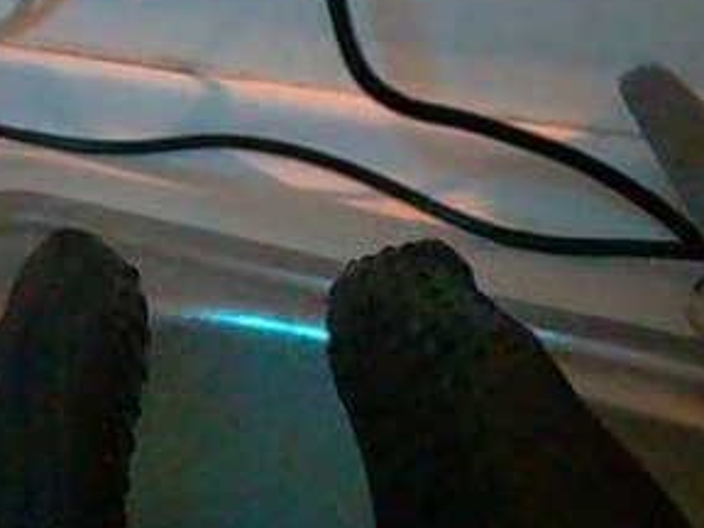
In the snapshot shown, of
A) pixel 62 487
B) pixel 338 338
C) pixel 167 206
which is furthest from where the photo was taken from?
pixel 167 206

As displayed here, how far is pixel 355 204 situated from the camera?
1.159 ft

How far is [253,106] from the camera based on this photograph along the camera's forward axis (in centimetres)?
38.4

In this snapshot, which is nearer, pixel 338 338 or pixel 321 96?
pixel 338 338

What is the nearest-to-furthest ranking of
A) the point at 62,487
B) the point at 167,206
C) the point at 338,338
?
the point at 62,487, the point at 338,338, the point at 167,206

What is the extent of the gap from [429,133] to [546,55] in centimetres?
4.8

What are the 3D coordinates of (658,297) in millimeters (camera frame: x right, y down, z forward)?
(89, 9, 313)

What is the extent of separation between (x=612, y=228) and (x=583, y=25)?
0.223ft

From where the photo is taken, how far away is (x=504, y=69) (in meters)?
0.354

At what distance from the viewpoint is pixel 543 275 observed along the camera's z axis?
1.048ft

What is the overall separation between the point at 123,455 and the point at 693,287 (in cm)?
26.4

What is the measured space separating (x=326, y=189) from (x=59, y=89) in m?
0.131

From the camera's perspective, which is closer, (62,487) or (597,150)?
(62,487)

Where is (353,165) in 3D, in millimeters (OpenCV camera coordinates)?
(-1, -37, 371)

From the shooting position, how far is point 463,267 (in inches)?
4.05

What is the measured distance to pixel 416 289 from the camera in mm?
95

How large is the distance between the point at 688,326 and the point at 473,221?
7.6 cm

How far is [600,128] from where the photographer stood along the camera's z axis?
1.146 ft

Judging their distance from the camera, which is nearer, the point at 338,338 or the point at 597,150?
the point at 338,338

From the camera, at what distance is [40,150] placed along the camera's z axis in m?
0.382

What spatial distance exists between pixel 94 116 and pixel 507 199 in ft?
0.564

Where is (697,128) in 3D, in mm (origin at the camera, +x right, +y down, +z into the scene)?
(87, -36, 269)

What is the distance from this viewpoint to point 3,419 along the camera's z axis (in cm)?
6.9
